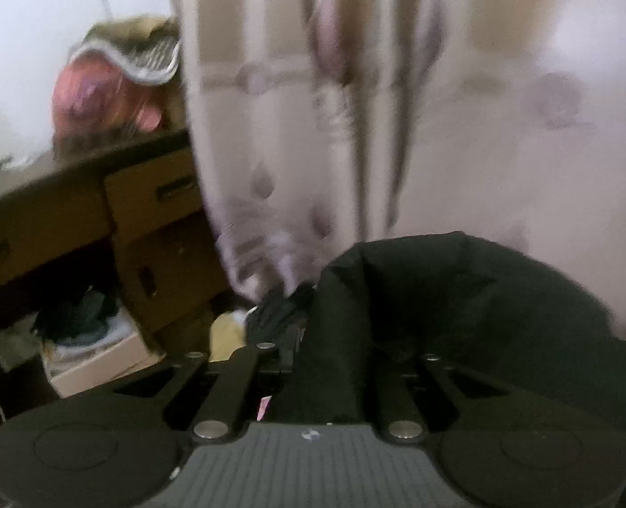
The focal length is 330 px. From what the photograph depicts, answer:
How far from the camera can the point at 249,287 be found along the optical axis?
2.542 ft

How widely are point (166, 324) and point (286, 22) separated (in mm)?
666

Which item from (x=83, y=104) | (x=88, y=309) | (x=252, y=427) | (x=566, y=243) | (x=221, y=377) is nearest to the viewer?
(x=252, y=427)

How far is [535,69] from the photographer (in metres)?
0.290

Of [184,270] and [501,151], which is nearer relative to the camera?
[501,151]

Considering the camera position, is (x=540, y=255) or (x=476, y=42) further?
(x=540, y=255)

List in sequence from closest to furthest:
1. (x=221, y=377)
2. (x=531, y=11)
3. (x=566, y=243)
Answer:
1. (x=221, y=377)
2. (x=531, y=11)
3. (x=566, y=243)

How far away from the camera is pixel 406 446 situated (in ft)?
0.180

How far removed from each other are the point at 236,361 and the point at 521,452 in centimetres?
7.9

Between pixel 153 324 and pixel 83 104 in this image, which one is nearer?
pixel 83 104

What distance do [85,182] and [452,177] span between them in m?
0.592

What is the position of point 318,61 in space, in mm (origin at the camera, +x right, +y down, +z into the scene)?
(8, -260, 393)

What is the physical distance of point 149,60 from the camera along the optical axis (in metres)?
0.509

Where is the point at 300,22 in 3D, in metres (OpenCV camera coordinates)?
(-0.017, -0.329, 0.388)

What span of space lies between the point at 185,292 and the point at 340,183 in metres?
0.448

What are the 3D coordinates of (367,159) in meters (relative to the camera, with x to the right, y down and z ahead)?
(0.077, -0.132, 0.446)

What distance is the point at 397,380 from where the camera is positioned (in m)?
0.082

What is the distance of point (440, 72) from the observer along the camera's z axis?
0.322 metres

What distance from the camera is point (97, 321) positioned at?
637 millimetres

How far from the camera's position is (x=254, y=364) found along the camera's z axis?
92 millimetres

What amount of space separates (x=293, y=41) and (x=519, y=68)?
33.0 cm

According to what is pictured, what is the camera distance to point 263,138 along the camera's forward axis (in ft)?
2.097

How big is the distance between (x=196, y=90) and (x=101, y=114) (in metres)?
0.196
